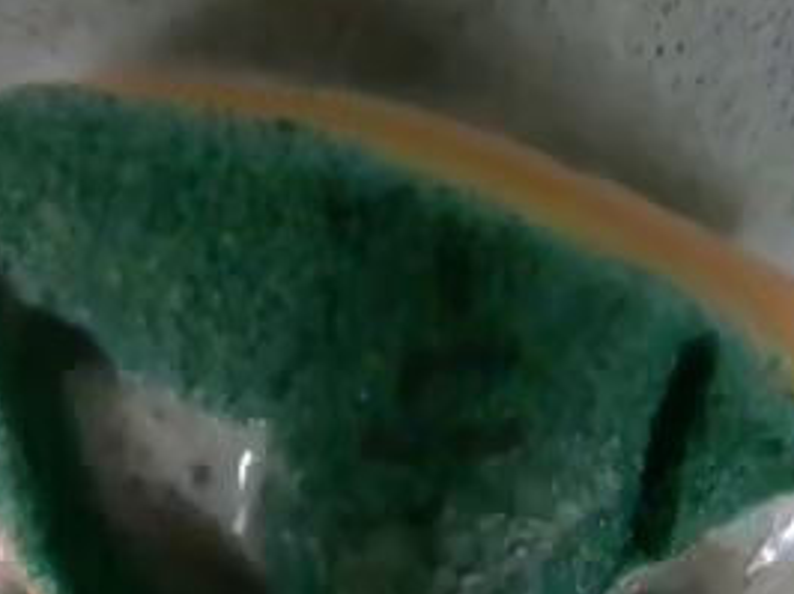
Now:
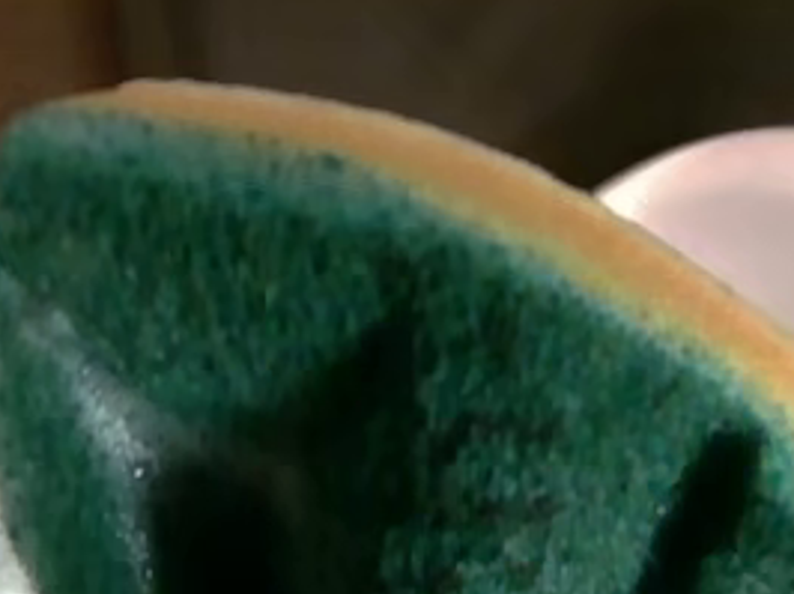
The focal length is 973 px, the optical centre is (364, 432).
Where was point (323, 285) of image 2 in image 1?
moved
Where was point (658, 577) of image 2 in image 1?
on the gripper
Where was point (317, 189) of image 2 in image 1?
moved
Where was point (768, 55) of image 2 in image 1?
out of view
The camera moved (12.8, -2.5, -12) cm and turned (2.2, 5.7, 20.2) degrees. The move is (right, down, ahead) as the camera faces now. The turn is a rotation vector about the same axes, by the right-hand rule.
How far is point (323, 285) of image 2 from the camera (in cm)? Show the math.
In image 1: it moved, so can't triangulate
Estimated depth ≈ 7.0 cm
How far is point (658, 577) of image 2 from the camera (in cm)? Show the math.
In image 1: it moves with the camera, so can't triangulate
Estimated depth ≈ 7.3 cm
